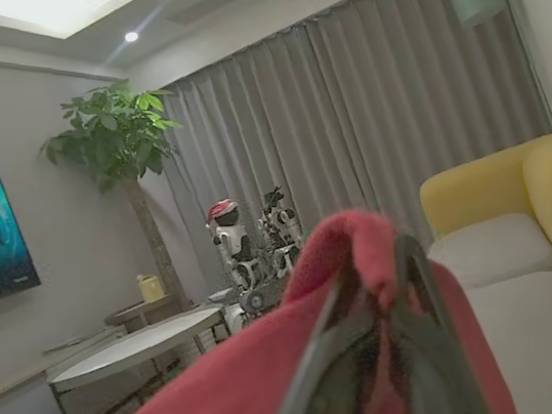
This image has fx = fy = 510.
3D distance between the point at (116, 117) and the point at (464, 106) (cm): 235
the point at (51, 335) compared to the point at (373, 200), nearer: point at (51, 335)
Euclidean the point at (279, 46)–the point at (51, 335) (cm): 248
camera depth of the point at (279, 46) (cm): 398
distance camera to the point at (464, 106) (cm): 343
